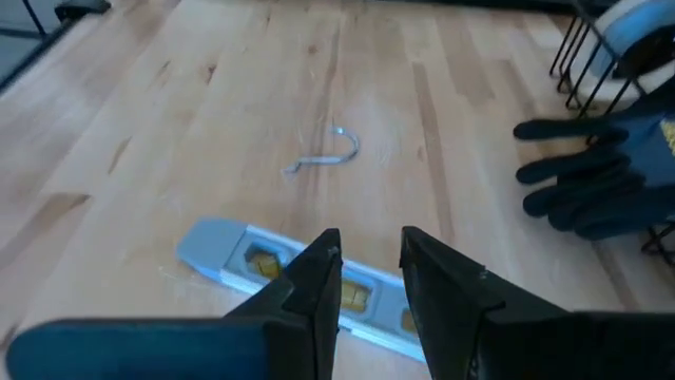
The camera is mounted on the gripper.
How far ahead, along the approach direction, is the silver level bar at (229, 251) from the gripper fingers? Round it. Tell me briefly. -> 0.10 metres more.
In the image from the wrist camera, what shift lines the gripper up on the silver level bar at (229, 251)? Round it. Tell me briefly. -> Move 0.08 metres to the left and 0.06 metres down.
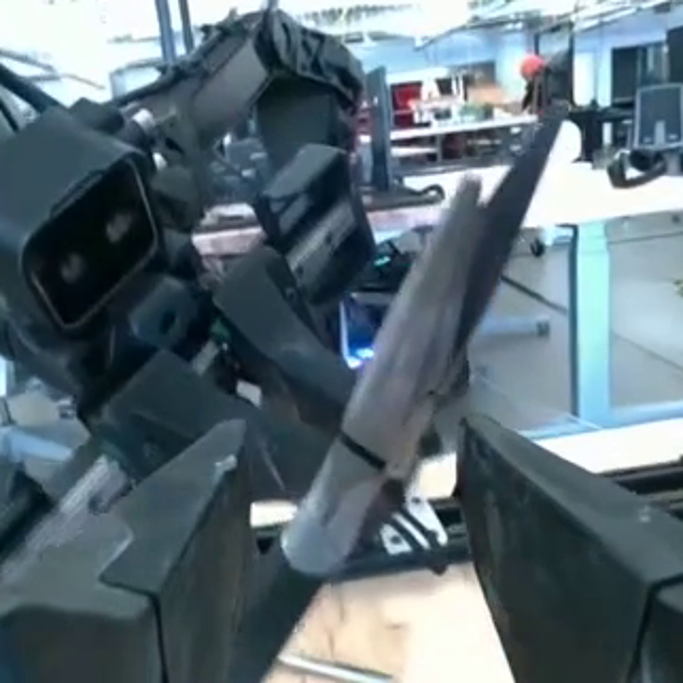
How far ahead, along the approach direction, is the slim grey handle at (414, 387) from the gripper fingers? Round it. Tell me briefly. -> 0.02 metres more.
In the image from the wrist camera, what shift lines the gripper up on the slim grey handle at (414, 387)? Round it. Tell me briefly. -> Move 0.01 metres to the right and 0.00 metres up.
